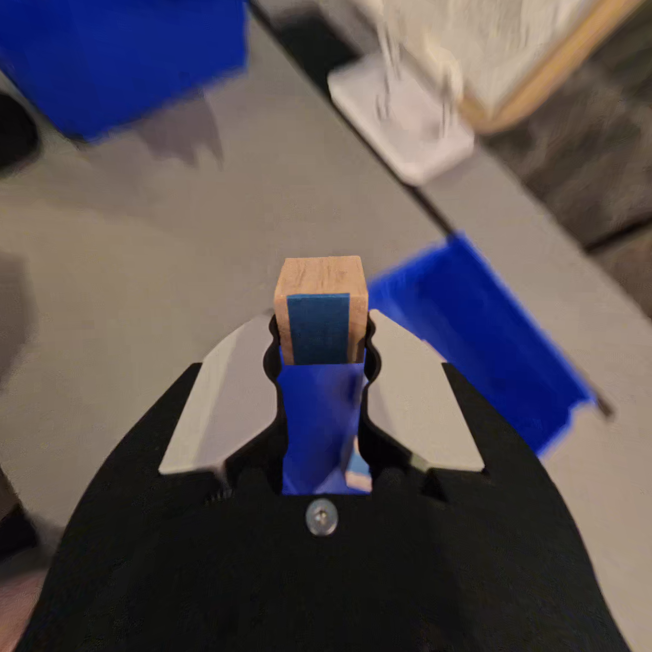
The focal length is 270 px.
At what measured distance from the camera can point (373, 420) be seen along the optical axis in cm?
7.3

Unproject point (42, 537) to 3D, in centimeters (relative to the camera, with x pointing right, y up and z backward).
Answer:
(-26.7, -19.9, -25.8)

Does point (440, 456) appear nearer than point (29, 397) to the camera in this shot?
Yes

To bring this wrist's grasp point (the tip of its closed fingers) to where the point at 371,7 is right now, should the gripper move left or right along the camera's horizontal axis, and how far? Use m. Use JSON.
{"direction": "right", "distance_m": 0.052}

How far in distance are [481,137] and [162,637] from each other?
6.538ft

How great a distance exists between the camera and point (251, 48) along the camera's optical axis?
0.447 metres

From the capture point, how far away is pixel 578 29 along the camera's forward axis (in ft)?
0.740

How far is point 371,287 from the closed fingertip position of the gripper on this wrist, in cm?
12.2

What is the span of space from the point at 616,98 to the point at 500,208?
2.412 meters

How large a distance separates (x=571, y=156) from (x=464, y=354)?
1.957 metres

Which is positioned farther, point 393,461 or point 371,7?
point 371,7

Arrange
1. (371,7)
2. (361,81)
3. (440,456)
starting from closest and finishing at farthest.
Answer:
(440,456) < (371,7) < (361,81)

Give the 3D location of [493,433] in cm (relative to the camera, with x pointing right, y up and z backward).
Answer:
(4.3, -2.7, -7.0)

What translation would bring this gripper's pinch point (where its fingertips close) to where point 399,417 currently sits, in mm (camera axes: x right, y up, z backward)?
(21, -31, 71)

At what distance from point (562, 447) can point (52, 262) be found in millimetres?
664

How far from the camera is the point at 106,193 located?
350mm

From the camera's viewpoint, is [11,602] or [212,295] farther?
[212,295]

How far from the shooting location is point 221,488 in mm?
65

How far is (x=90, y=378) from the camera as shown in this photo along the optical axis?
295 millimetres

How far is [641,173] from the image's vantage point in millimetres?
1589

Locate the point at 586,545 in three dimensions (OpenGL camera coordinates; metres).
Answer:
(0.310, -0.260, -0.325)

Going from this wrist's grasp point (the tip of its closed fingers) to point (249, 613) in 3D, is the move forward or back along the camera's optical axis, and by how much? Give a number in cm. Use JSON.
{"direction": "back", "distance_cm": 10.6}

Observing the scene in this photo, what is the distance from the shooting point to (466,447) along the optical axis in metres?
0.066

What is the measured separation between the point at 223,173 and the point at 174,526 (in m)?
0.431

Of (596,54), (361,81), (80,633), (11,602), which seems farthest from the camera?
(596,54)

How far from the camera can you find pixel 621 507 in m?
0.342

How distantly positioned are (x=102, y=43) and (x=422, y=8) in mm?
341
